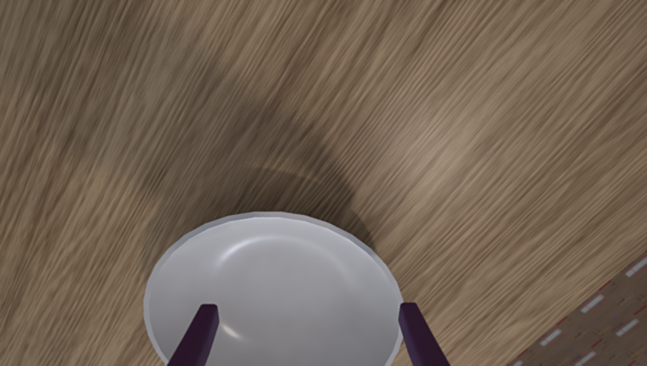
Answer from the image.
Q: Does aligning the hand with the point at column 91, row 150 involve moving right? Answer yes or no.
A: No
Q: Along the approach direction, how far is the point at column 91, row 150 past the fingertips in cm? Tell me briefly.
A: Roughly 7.4cm ahead of the tips.
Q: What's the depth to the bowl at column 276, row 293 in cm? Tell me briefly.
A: About 22.9cm from the camera.
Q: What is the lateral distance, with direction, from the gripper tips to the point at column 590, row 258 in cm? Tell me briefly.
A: 16.9cm to the right.
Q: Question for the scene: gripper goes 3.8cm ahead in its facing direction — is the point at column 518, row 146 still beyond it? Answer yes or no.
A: Yes
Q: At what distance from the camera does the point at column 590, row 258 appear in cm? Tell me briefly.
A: Approximately 22.3cm.
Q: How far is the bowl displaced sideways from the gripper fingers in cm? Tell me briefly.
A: Maybe 2.1cm to the left.
